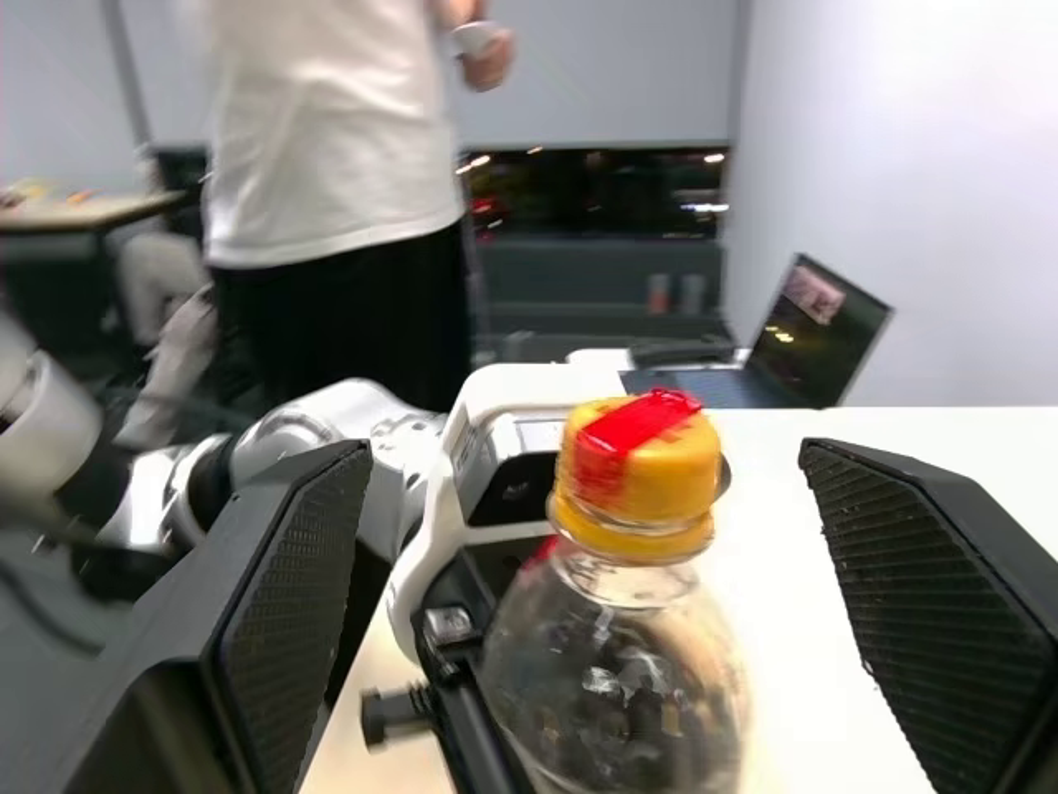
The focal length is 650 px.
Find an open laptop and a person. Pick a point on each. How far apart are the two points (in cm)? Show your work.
Open laptop: pixel (809, 331), depth: about 99.3 cm
Person: pixel (333, 184), depth: about 87.5 cm
Offset in the image plane: about 72.0 cm
Depth offset = 99.3 - 87.5 = 11.8 cm
Straight-line distance = sqrt(offset in the image plane^2 + depth offset^2) = sqrt(72.0^2 + 11.8^2) = 73.0 cm
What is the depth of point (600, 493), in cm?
10.3
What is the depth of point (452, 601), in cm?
17.2
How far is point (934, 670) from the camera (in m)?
0.074
